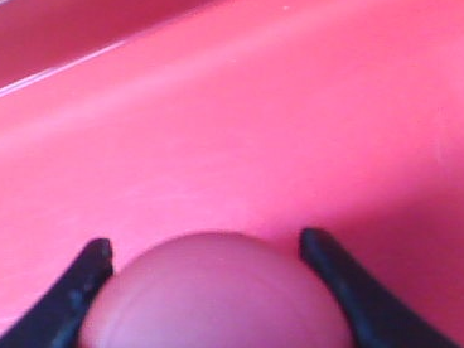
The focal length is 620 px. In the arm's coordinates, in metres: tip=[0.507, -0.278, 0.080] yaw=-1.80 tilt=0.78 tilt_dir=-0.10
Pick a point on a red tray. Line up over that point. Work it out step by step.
Red tray: pixel (395, 88)
Going straight down, the gripper lands at: (217, 283)
Error right in the picture ~ 0.047 m
Error up in the picture ~ 0.059 m
Picture right, in the arm's axes = (cos(yaw), sin(yaw)) = (cos(-1.80), sin(-1.80)) = (-0.227, -0.974)
Picture up, in the arm's axes = (-sin(yaw), cos(yaw)) = (0.974, -0.227)
Move = error right * picture right + error up * picture up = 0.047 * (-0.227, -0.974) + 0.059 * (0.974, -0.227) = (0.047, -0.059) m
Goal = tip + move = (0.507, -0.278) + (0.047, -0.059) = (0.554, -0.337) m
Length of the move = sqrt(0.047**2 + (-0.059)**2) = 0.075 m
Lined up to begin with (within 0.02 m)? 0.075 >= 0.02, so no
